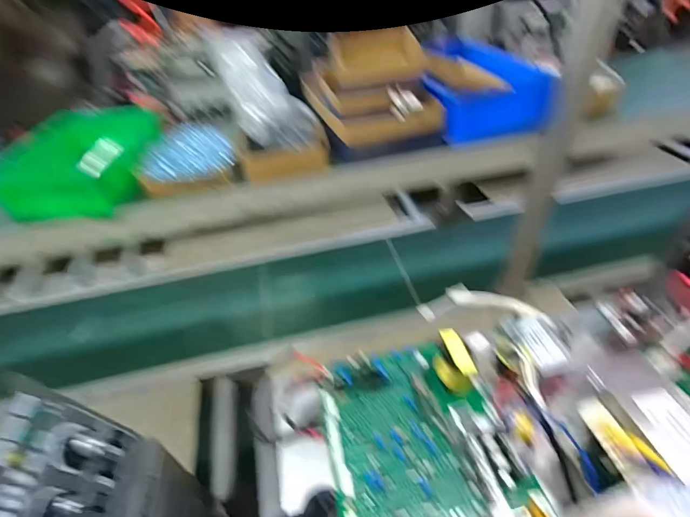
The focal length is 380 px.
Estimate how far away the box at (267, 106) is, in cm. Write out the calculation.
Edges: (249, 29), (290, 177)
True size ≈ 26.3 cm
Size in pixels = √((290 − 249)² + (177 − 29)²) = 154 px
Distance = focal length × true size ÷ size in pixels = 380 × 26.3 ÷ 154 = 64.9 cm
